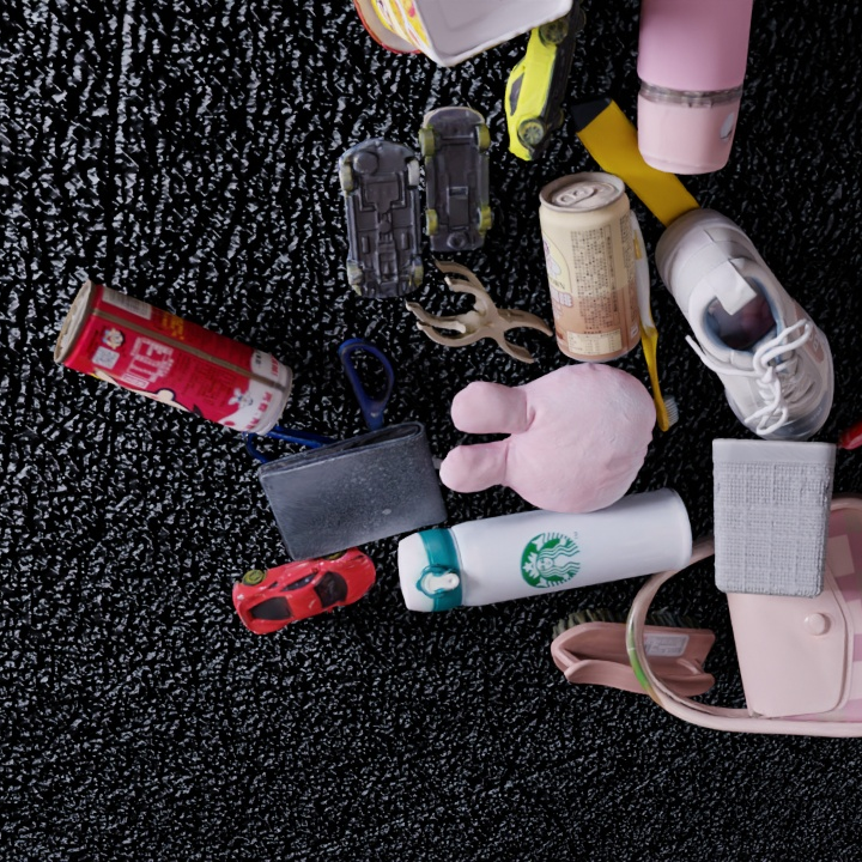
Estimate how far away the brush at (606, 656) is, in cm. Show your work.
Opposite edges: (550, 645), (707, 656)
Real size across the view ≈ 13.5 cm
Apparent size = √((707 − 550)² + (656 − 645)²) = 157 px
Focal length ≈ 1100 px
Depth = focal length × real size / apparent size = 1100 × 13.5 / 157 = 94.6 cm
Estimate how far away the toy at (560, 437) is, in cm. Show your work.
Opposite edges: (452, 422), (655, 422)
Real size across the view ≈ 14.8 cm
Apparent size = 655 − 452 = 203 px
Depth = focal length × real size / apparent size = 1100 × 14.8 / 203 = 80.2 cm
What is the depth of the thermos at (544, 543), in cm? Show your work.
Opposite edges: (398, 576), (690, 526)
Real size across the view ≈ 22.8 cm
Apparent size = √((690 − 398)² + (576 − 526)²) = 296 px
Depth = focal length × real size / apparent size = 1100 × 22.8 / 296 = 84.7 cm
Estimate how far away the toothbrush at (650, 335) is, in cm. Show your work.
Opposite edges: (629, 213), (670, 427)
Real size across the view ≈ 15.8 cm
Apparent size = √((670 − 629)² + (427 − 213)²) = 218 px
Depth = focal length × real size / apparent size = 1100 × 15.8 / 218 = 79.7 cm
